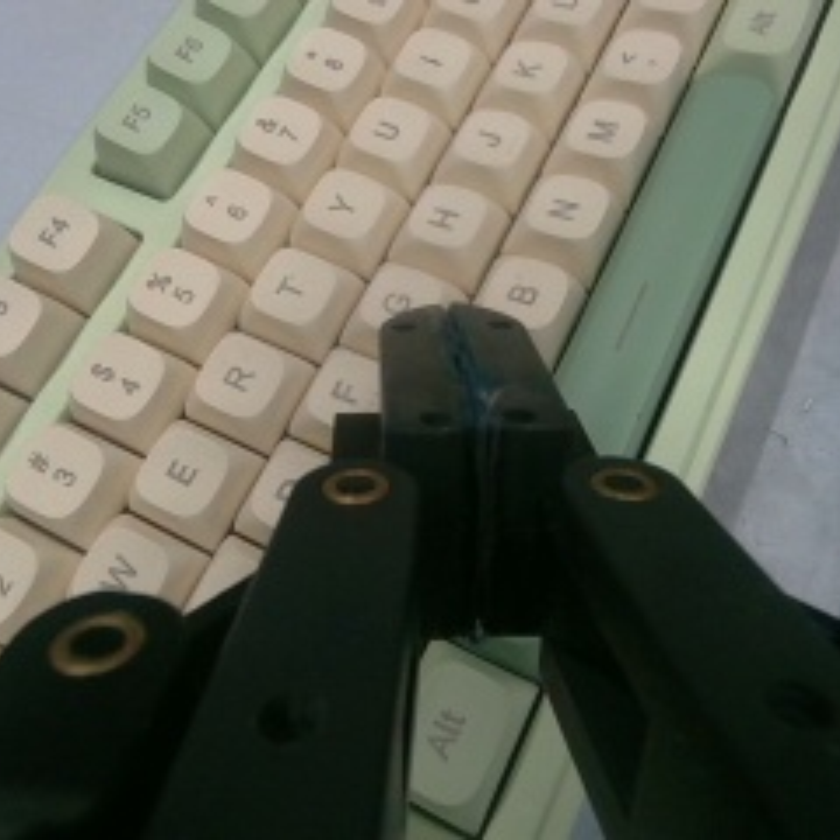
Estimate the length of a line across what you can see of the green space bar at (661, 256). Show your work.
Real size ≈ 1.6 cm
Edges: (621, 239), (708, 276)
Size in the image = √((708 - 621)² + (276 - 239)²) = 95 px
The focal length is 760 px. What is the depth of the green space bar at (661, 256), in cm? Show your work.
Distance = focal length × real size / size in the image = 760 × 1.6 / 95 = 12.8 cm
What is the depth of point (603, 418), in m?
0.121
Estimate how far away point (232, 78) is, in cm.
15.5
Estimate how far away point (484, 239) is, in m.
0.137
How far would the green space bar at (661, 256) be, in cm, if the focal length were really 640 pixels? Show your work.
Distance = focal length × real size / size in the image = 640 × 1.6 / 95 = 10.8 cm
